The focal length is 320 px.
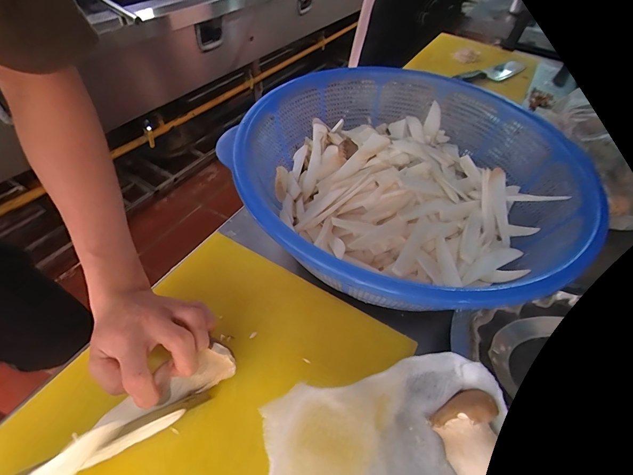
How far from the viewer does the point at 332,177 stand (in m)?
0.44

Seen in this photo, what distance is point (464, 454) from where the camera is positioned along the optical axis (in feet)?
0.92

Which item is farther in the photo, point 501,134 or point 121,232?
point 501,134

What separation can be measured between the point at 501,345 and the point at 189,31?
2048mm

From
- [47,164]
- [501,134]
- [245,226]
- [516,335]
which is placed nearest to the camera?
[47,164]

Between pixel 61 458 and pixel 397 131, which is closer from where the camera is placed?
pixel 61 458

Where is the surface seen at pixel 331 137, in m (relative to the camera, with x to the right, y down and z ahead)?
(0.022, -0.146, 0.470)

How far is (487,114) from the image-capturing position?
53.9 cm

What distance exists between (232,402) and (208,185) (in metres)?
1.56

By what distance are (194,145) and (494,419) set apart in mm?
1854

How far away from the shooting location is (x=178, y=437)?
29.0 centimetres

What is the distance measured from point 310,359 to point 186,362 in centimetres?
12.9

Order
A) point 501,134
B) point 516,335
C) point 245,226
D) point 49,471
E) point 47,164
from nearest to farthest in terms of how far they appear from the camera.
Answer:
point 49,471 → point 47,164 → point 516,335 → point 245,226 → point 501,134

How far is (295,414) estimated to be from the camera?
0.27m

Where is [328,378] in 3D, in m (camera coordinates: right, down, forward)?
(0.012, 0.145, 0.332)

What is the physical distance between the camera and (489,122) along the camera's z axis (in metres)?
0.54

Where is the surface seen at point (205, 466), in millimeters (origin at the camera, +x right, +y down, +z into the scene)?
(-96, 198, 278)

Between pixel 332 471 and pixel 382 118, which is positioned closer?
pixel 332 471

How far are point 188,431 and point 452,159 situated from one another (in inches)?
19.39

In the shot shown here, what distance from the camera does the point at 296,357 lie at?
0.34 meters

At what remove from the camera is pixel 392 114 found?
1.891 ft

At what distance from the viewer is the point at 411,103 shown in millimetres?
560

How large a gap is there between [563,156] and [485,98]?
151 millimetres
